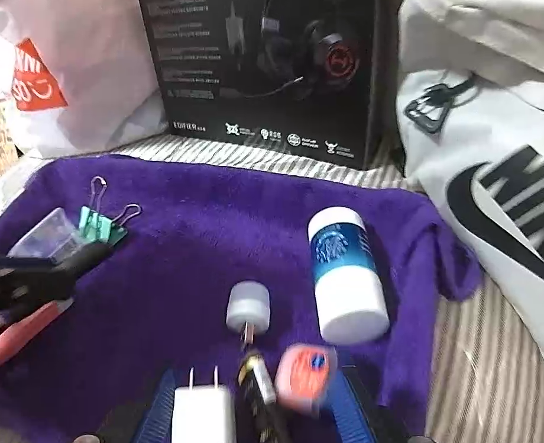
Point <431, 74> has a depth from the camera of 23.7cm.
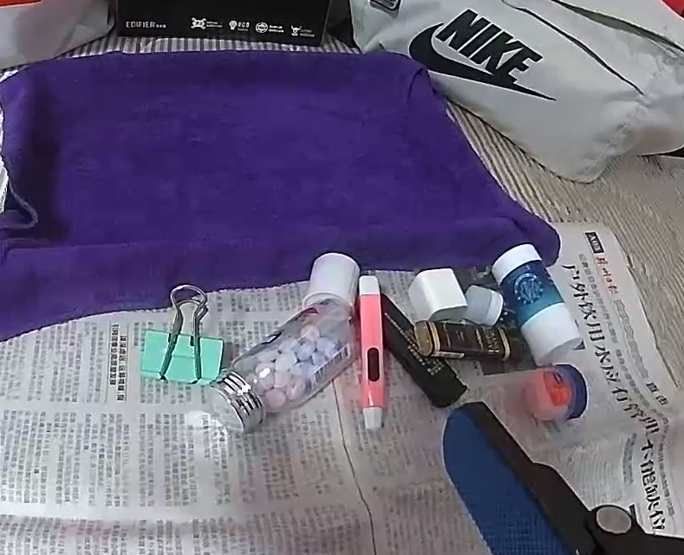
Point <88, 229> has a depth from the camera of 30.5cm.
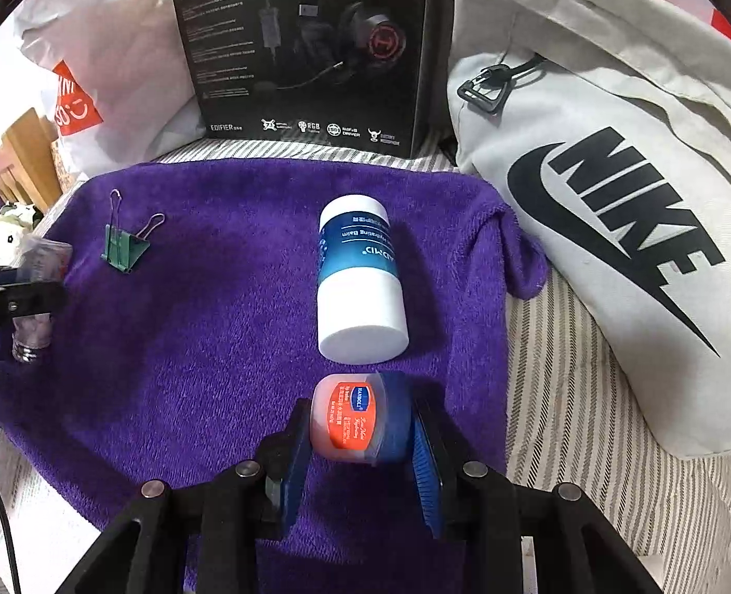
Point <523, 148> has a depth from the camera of 14.9cm.
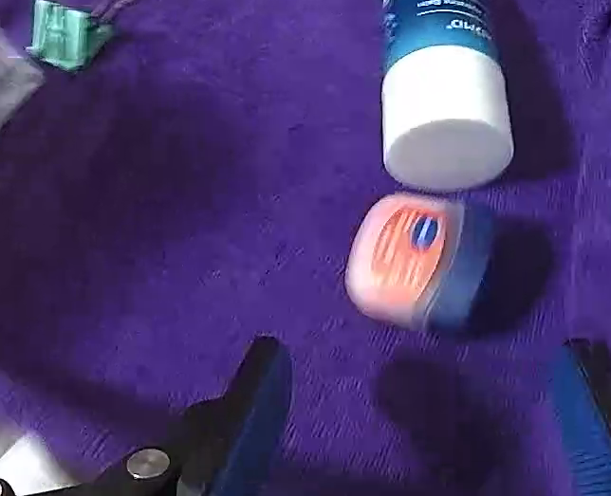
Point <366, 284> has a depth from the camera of 14.5cm.
